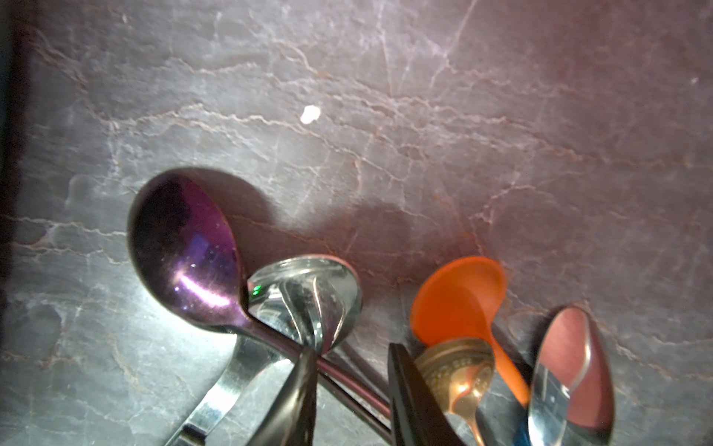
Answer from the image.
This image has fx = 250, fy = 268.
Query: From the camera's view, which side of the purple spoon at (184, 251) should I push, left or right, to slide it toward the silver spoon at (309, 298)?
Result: left
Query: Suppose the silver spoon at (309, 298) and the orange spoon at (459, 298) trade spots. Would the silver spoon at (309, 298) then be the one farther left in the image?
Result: no
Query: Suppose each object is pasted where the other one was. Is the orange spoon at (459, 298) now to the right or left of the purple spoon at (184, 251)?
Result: left
